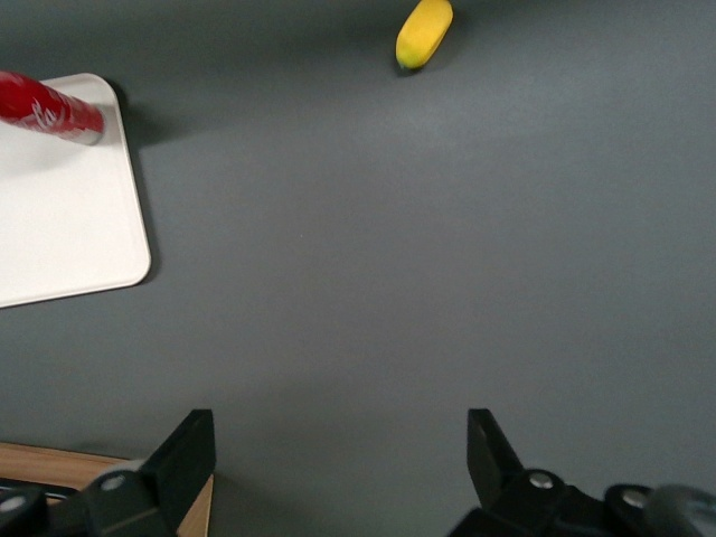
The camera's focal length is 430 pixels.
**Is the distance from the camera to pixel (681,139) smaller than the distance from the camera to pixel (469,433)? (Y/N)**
N

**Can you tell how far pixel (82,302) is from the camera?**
Close to 0.556 m.

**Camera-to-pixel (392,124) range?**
I'd estimate 0.533 m.

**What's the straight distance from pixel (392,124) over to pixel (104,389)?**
0.510 m

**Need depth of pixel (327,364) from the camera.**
It's 0.564 m away.

